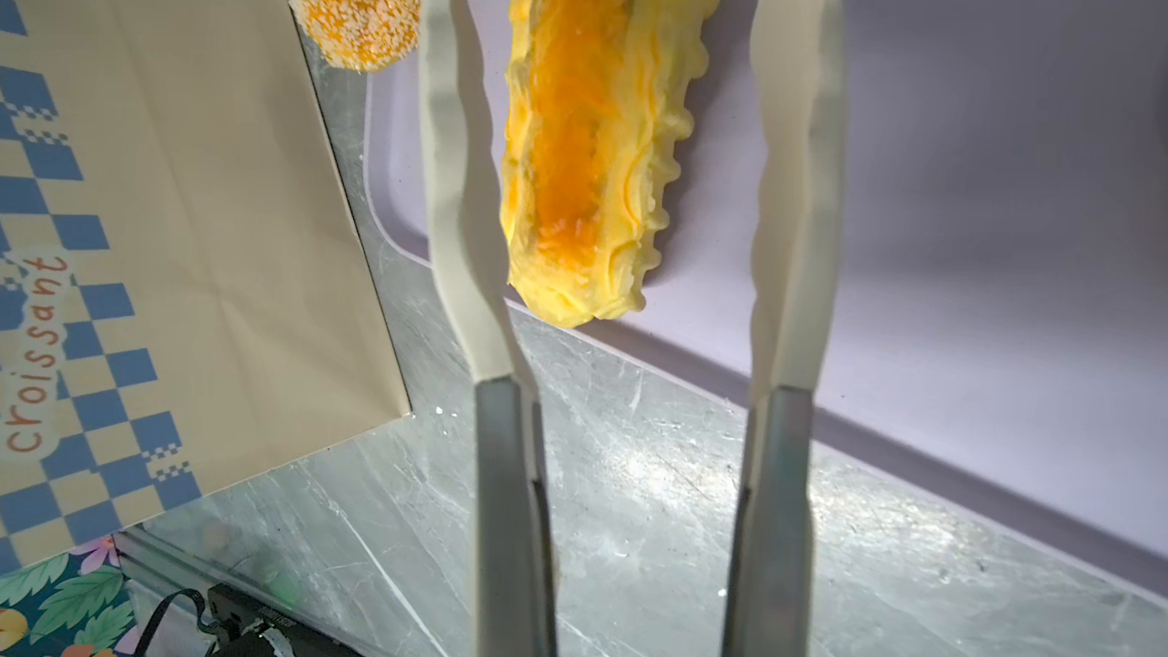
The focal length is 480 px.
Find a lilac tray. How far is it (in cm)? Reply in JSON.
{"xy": [1047, 377], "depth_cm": 14.6}
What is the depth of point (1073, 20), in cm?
12.8
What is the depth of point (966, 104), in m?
0.141
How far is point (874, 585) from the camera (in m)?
0.186
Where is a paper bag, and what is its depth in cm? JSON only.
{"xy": [151, 332], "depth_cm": 18.3}
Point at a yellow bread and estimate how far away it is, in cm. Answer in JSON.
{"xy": [609, 55], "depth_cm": 13.9}
